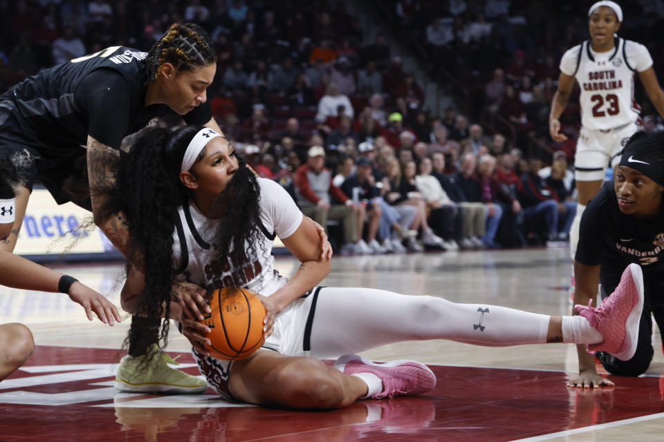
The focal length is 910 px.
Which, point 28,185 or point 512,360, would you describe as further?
point 512,360

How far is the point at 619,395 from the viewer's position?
3.73m

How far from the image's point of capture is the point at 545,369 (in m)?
4.43

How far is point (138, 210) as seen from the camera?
3.33m

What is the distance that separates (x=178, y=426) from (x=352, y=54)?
684 inches

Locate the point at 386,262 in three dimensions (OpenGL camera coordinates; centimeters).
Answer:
(71, -54, -1183)

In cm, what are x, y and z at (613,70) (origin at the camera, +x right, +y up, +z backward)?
(213, 114, -689)

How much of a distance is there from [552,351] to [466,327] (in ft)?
5.79

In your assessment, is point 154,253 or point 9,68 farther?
point 9,68

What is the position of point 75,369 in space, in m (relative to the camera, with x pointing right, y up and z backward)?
(-1.27, -0.74, -4.50)

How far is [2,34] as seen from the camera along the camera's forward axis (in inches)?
615

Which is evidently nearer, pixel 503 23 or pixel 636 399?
pixel 636 399

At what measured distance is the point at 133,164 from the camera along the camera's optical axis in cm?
343

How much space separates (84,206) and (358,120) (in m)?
13.1

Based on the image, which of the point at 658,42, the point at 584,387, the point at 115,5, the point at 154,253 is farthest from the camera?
the point at 658,42

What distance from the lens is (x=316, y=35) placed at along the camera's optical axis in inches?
785

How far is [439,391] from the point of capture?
3.88 m

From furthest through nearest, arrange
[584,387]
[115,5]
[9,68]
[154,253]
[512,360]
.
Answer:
1. [115,5]
2. [9,68]
3. [512,360]
4. [584,387]
5. [154,253]

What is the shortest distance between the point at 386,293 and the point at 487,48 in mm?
19256

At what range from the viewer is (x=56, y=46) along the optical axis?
15359 millimetres

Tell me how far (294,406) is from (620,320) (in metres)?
1.26

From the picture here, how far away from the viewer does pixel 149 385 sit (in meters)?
3.97

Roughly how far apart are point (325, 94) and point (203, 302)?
14873mm
